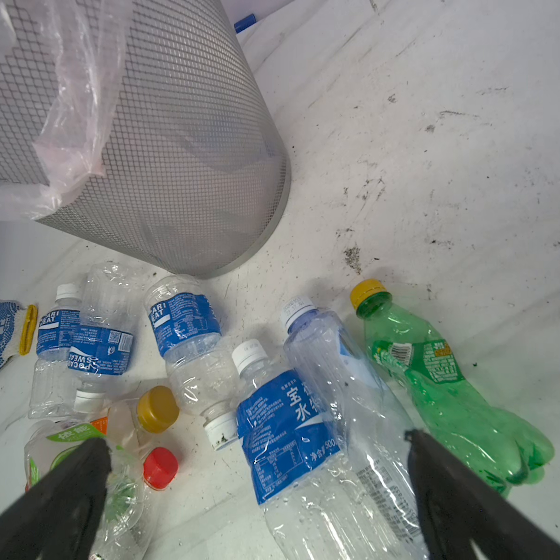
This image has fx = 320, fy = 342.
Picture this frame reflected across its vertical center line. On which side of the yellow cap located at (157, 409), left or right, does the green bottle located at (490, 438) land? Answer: Left
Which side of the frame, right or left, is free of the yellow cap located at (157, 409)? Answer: Right
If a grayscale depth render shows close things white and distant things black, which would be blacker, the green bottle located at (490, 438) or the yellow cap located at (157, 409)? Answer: The yellow cap
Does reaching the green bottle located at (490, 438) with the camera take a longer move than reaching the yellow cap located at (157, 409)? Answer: No
